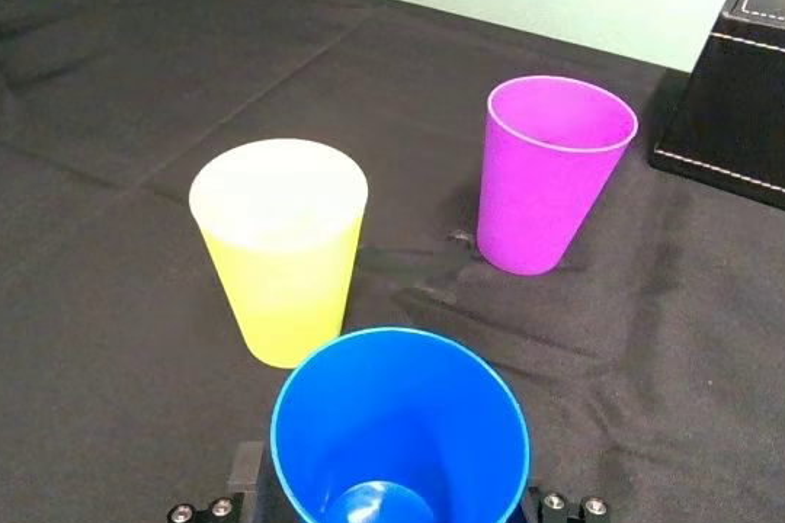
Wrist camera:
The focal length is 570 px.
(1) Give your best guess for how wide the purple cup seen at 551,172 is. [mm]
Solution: 57mm.
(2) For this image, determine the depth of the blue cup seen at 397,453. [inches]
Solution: 7.4in.
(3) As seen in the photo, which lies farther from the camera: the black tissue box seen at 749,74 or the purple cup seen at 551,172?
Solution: The black tissue box.
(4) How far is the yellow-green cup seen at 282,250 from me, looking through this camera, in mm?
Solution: 185mm.
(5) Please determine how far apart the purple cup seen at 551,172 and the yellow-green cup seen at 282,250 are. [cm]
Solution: 12.2cm.
